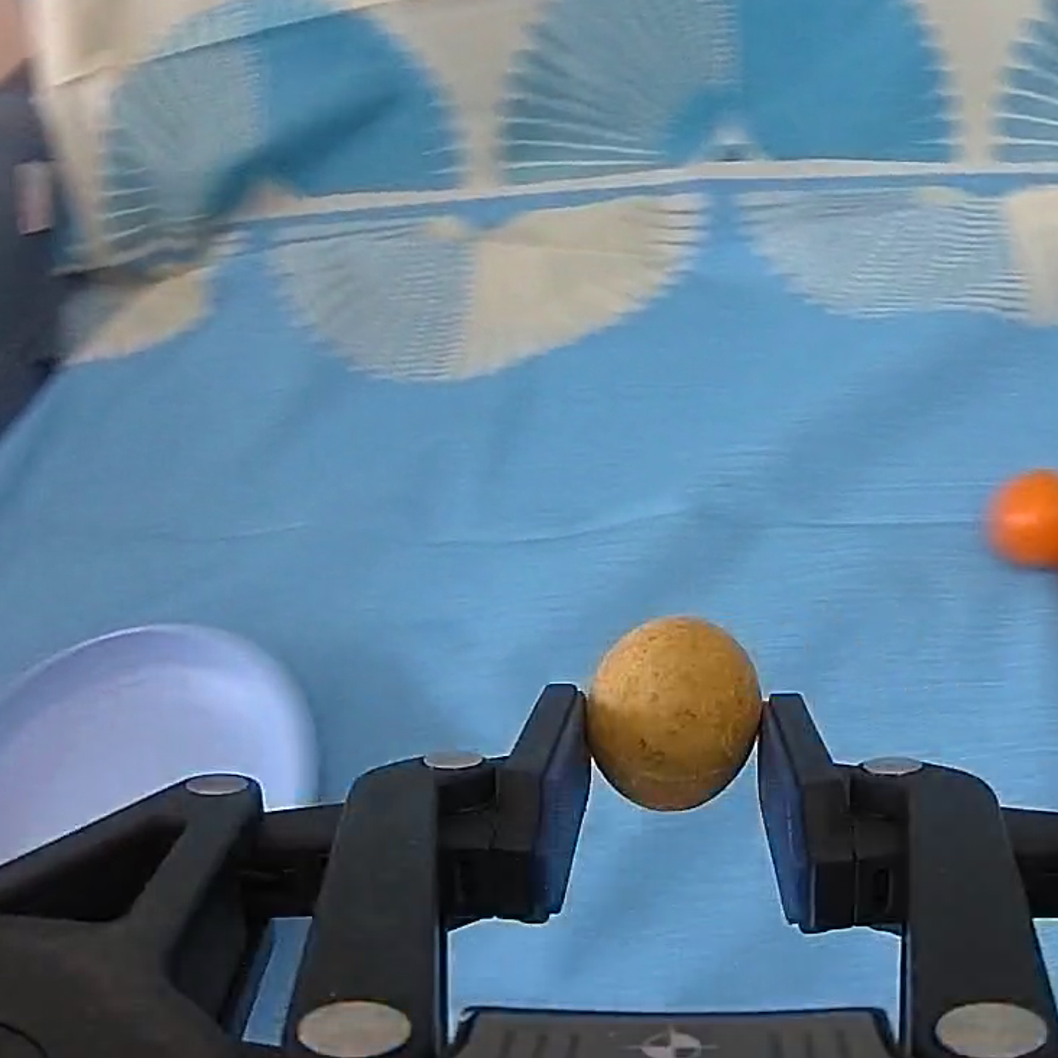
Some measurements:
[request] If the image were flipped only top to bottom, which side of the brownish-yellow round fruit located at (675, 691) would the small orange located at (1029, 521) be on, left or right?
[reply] Right
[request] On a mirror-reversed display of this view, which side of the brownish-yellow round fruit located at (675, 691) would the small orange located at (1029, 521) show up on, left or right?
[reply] Left
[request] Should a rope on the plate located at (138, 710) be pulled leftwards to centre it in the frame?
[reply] No
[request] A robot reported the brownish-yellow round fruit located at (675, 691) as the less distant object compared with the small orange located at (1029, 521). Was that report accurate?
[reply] Yes
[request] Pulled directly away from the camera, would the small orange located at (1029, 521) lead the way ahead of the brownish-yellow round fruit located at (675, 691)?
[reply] Yes
